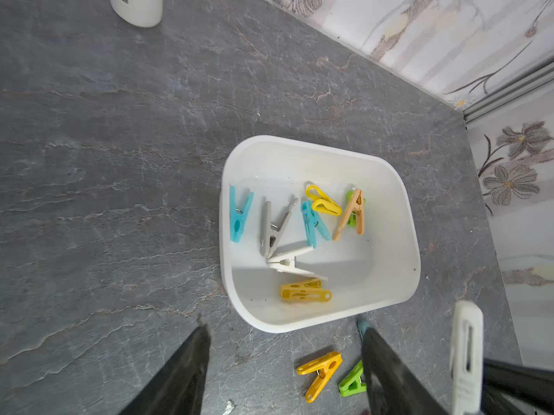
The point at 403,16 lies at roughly 42.1 cm from the camera.
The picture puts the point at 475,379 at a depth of 14.1 cm.
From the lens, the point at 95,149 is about 21.2 cm away.
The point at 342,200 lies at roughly 33.0 cm from the camera.
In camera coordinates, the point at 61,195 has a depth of 19.4 cm.
